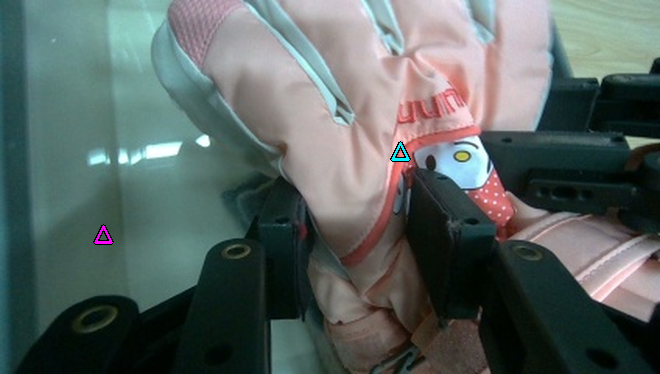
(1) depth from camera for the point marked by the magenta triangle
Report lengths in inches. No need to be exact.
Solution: 5
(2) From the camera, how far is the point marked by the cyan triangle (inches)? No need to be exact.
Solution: 4
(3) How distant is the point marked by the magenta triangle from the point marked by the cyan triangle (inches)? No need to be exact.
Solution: 5
